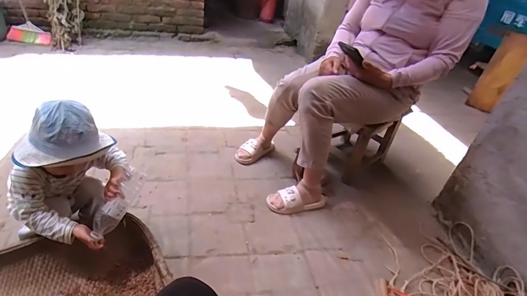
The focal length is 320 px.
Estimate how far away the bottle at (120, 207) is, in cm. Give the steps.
Endpoints: (141, 172), (93, 239)
Physical span ~ 22.3 cm
Span in the image = sqrt((141 - 93)**2 + (239 - 172)**2) = 82 px
Depth = focal length * physical span / span in the image = 320 * 22.3 / 82 = 87.0 cm
